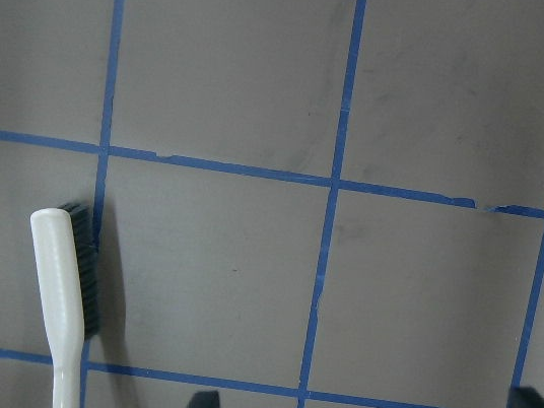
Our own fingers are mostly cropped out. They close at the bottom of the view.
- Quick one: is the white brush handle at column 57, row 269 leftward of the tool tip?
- Yep.
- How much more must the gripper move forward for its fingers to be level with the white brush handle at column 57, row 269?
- About 0.289 metres.
